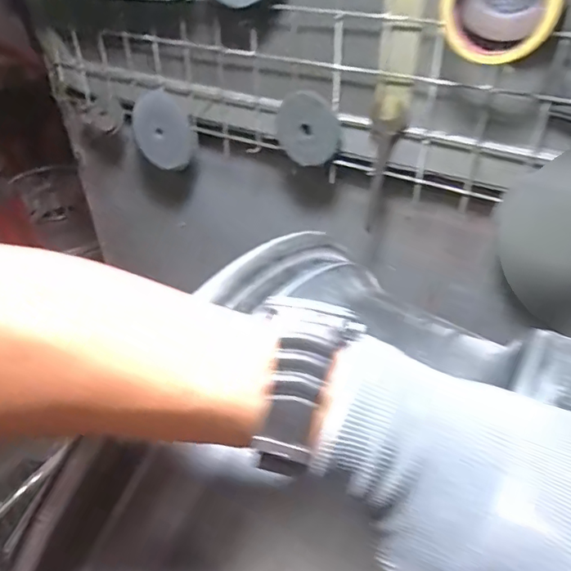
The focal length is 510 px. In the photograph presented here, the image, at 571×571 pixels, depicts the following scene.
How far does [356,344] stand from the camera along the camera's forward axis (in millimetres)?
217

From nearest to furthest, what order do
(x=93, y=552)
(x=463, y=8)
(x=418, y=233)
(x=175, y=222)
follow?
(x=93, y=552) < (x=463, y=8) < (x=418, y=233) < (x=175, y=222)

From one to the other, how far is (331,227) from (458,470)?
58.2 centimetres

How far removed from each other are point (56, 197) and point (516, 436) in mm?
1757

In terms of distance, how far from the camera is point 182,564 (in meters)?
0.28

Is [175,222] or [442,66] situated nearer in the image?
[442,66]

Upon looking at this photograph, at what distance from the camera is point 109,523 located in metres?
0.28

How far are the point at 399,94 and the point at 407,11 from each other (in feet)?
0.26

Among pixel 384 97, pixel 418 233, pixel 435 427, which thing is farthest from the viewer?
pixel 418 233

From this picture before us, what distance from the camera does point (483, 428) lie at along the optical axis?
204mm

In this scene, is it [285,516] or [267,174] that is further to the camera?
[267,174]

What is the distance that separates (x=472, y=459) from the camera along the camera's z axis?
0.19 metres

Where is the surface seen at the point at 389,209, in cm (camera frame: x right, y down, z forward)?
(13.7, -10.1, 67.8)

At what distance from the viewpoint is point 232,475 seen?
287 mm

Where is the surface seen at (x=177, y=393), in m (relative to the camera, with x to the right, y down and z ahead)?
(-0.042, 0.041, 0.198)

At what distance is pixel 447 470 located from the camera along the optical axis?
19.2cm

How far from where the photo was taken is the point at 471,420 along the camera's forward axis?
0.674 ft

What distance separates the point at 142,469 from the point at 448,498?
17.0 centimetres

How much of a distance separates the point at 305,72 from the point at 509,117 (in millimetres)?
229

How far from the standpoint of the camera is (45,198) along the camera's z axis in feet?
5.50

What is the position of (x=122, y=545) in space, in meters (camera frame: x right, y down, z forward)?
(-0.088, 0.139, 0.276)

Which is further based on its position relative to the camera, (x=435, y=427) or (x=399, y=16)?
(x=399, y=16)

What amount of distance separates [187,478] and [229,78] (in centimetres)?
52.0
